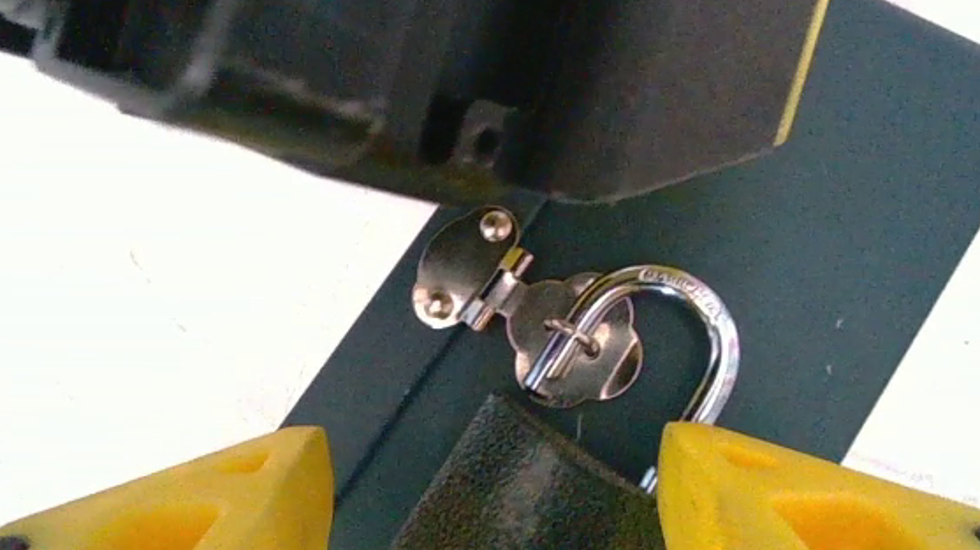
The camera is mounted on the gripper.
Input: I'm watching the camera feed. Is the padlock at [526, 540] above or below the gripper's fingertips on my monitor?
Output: below
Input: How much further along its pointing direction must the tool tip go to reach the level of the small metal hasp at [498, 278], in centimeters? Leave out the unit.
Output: 2.8
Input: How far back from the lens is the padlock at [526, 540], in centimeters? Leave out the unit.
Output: 9.5
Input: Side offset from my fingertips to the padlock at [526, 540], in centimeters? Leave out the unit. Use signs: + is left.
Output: -0.5
